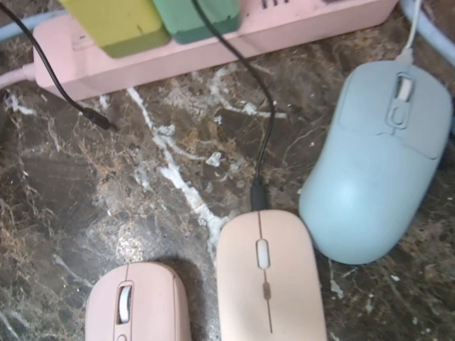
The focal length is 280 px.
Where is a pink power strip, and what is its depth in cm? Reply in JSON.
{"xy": [288, 17], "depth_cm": 16.3}
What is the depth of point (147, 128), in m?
0.199
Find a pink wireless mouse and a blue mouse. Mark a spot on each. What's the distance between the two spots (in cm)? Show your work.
Pink wireless mouse: at (271, 301), depth ≈ 15.1 cm
Blue mouse: at (369, 179), depth ≈ 14.1 cm
Difference across the image ≈ 7.6 cm
Depth difference = 15.1 - 14.1 = 1.0 cm
Straight-line distance = √(difference across the image² + depth difference²) = √(7.6² + 1.0²) = 7.7 cm
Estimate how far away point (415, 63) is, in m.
0.178
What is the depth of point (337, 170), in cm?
14.8
